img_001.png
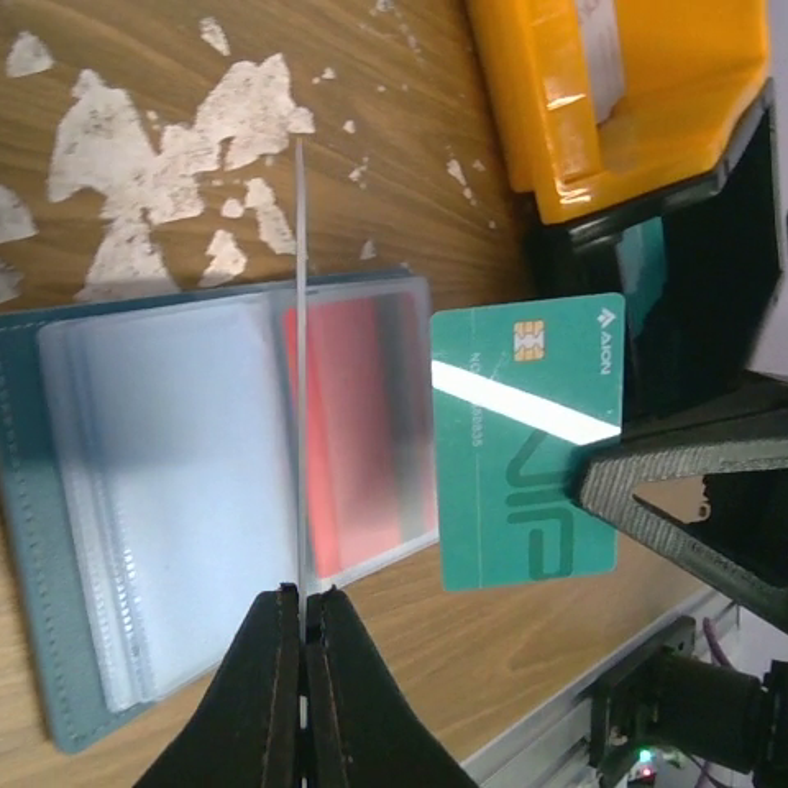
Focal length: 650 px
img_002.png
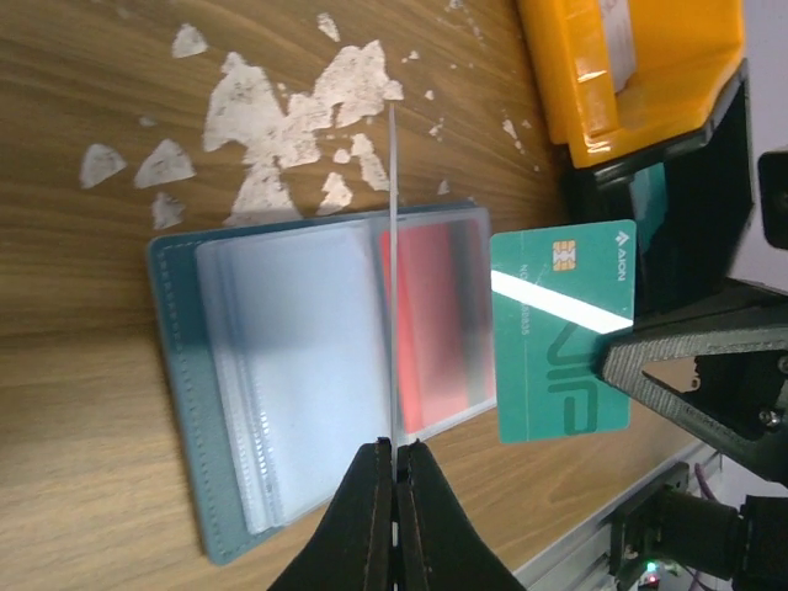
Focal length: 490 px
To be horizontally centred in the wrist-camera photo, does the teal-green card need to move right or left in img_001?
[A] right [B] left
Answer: B
